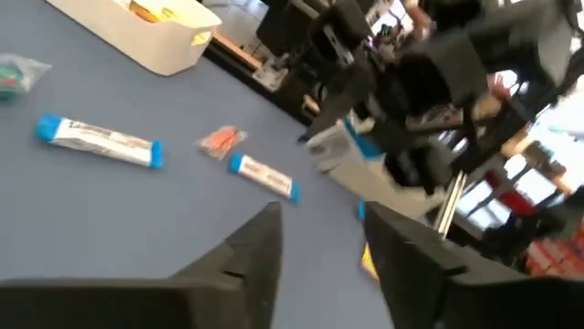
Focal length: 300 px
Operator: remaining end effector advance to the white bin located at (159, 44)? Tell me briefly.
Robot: 302 mm along the approach axis.
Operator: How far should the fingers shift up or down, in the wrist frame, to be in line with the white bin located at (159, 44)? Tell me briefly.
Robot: About 75 mm up.
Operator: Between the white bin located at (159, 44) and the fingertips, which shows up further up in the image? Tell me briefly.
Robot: The white bin located at (159, 44) is further up in the image.
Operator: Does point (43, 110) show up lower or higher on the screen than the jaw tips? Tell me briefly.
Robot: In the picture, point (43, 110) appears higher than the jaw tips.
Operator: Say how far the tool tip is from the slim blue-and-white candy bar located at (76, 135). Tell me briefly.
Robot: Close to 226 mm.
